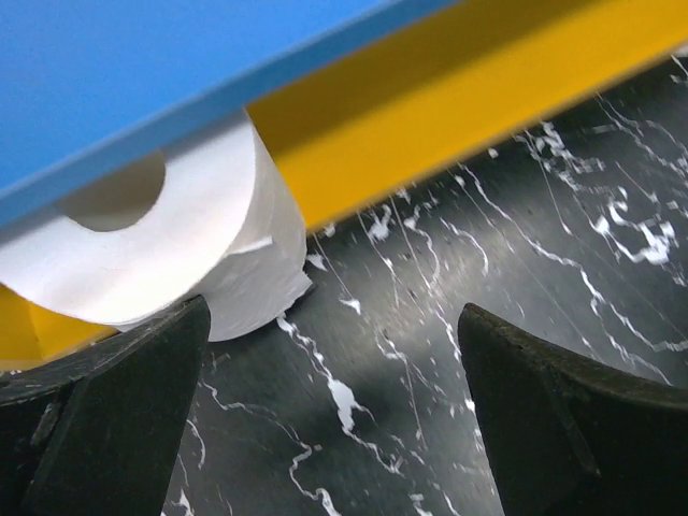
Distance from the fingertips to the blue board at pixel (105, 80): 10 centimeters.
To grasp the paper towel wrapper at pixel (220, 235), the jaws have to slide left.
